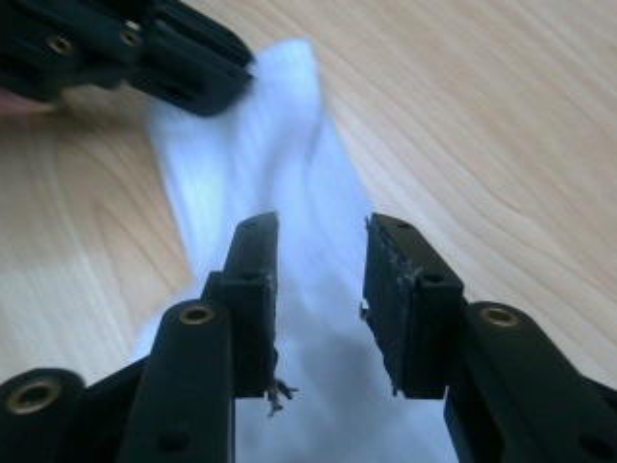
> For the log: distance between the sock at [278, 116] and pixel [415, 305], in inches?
About 4.4in.
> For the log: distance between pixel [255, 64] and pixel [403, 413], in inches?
About 5.5in.
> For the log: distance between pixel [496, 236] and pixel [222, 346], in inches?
About 5.1in.
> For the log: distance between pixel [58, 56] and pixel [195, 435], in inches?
About 4.4in.
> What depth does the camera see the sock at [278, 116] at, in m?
0.166m, roughly.
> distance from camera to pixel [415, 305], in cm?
7.4cm.
